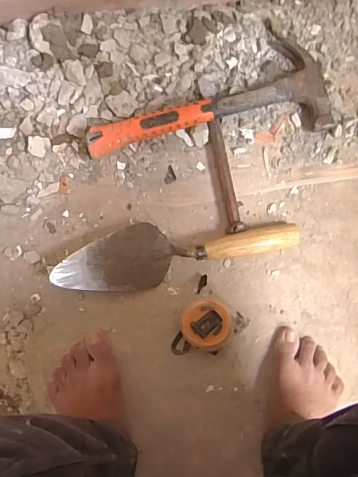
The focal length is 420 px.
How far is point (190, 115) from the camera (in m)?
0.505
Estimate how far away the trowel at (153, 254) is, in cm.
53.7
